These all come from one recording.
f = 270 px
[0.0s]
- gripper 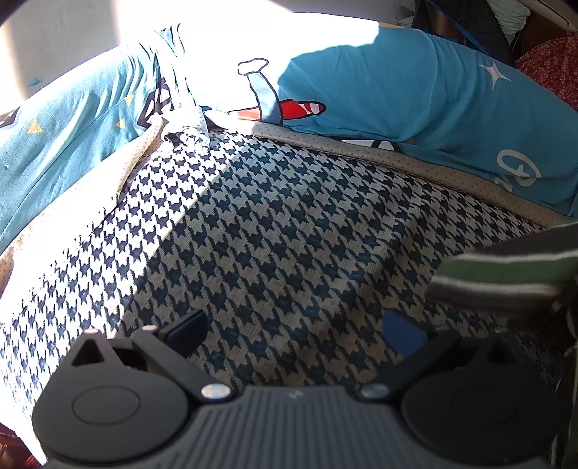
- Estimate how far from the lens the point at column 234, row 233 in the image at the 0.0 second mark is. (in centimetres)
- About 24.8 cm.
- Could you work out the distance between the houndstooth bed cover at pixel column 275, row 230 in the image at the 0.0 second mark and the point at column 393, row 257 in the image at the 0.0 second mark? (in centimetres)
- That's roughly 11.2 cm.
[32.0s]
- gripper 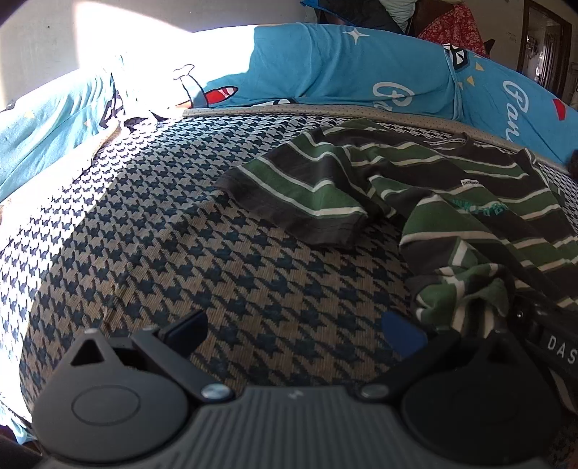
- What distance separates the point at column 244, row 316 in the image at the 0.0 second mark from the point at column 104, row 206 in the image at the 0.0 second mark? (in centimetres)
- It comes to 21.3 cm.
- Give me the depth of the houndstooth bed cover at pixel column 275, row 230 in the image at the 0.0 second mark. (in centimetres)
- Roughly 25.2 cm from the viewpoint.
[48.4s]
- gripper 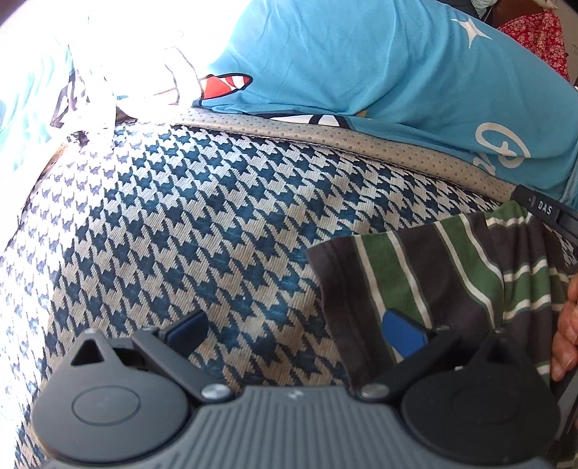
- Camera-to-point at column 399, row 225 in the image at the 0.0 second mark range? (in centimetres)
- Estimated at 25.3 cm.
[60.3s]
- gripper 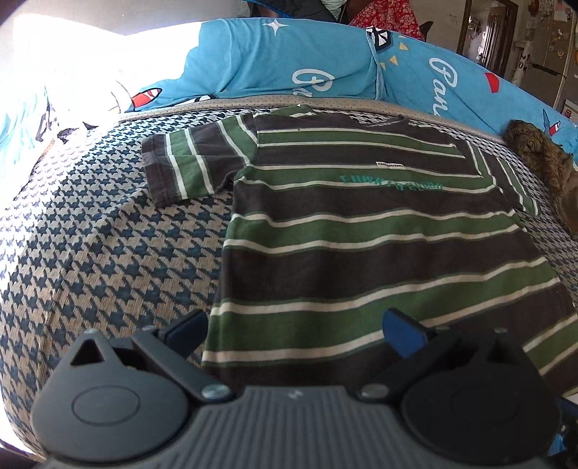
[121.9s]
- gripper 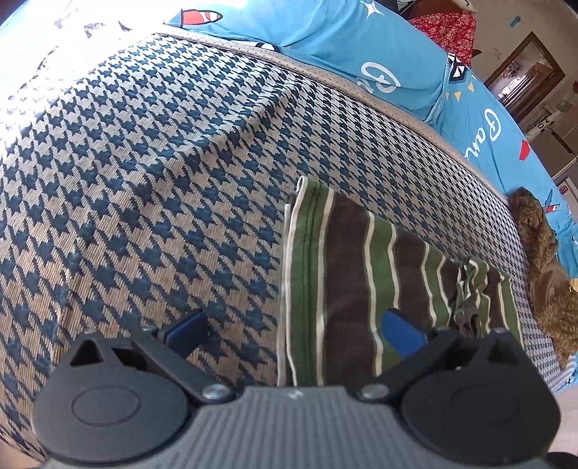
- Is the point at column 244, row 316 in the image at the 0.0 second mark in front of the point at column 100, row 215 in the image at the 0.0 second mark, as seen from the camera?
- yes
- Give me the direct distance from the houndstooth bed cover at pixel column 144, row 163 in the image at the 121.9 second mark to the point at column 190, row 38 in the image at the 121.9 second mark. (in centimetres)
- Looks like 27.2 cm.
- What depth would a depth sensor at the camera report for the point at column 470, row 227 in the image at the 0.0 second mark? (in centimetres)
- 25.9 cm or so.
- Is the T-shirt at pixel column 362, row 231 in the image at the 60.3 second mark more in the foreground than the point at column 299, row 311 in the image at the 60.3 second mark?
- no
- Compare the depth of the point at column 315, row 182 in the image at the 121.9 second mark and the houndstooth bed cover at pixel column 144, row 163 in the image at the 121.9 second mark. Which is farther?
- The point at column 315, row 182 in the image at the 121.9 second mark is farther.
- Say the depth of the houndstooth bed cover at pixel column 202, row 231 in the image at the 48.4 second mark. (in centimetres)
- That's 18.2 cm.
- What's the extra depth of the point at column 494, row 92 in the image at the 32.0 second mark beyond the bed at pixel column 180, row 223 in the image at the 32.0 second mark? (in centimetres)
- Roughly 14.1 cm.
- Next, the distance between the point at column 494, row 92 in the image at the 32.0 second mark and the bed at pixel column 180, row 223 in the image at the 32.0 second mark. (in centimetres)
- My estimate is 59.8 cm.
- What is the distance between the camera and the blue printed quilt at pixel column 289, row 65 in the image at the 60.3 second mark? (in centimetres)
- Roughly 41.9 cm from the viewpoint.
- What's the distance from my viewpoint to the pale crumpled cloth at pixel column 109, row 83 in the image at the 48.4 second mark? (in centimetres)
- 26.4 cm from the camera.
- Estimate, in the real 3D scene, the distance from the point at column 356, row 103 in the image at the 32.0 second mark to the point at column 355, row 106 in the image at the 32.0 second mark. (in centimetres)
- Roughly 1.9 cm in a straight line.
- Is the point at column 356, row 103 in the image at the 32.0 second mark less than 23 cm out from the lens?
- no
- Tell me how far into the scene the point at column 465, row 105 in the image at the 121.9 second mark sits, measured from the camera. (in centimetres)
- Somewhere near 42.1 cm.
